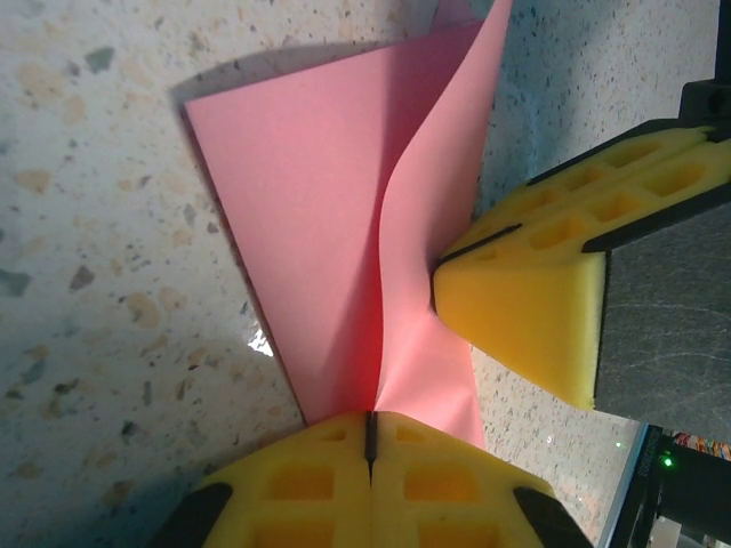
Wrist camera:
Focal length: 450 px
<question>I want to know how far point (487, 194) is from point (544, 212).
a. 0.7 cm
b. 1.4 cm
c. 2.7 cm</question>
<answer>c. 2.7 cm</answer>
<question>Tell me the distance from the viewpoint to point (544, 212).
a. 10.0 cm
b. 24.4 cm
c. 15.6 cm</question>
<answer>a. 10.0 cm</answer>
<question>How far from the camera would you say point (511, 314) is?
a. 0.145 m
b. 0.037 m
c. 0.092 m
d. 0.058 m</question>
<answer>c. 0.092 m</answer>
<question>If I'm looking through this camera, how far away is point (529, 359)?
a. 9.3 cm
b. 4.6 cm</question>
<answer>a. 9.3 cm</answer>
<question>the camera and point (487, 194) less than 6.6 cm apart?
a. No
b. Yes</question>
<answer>a. No</answer>
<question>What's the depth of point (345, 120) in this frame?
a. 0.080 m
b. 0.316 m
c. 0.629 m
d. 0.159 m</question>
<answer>a. 0.080 m</answer>
